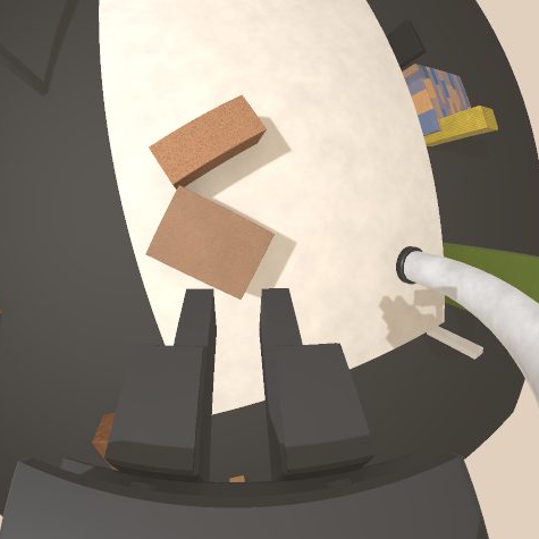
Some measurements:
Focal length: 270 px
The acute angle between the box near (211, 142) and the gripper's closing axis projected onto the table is 33°.
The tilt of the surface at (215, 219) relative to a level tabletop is 0°.
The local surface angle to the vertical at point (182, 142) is 90°.
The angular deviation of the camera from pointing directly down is 17°.
